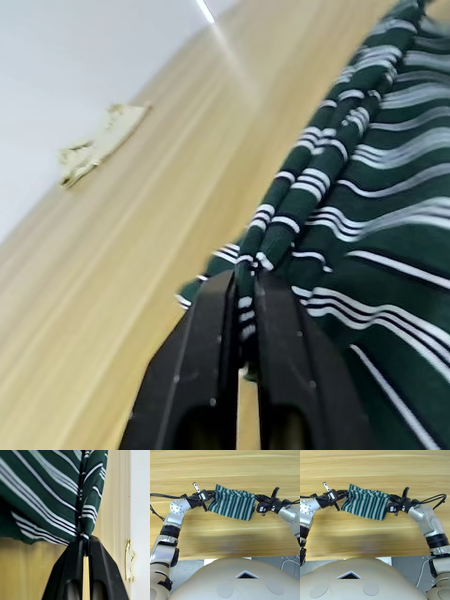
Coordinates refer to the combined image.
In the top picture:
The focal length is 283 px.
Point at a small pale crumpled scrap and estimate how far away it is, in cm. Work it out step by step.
Location: (103, 141)
Opposite edges: (60, 176), (137, 105)
Size in pixels = √((137 - 60)² + (176 - 105)²) = 105 px
True size ≈ 21.8 cm
Distance = focal length × true size / size in pixels = 283 × 21.8 / 105 = 58.8 cm
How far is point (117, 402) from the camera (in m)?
0.166
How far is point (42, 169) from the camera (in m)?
0.594
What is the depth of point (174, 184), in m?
0.303
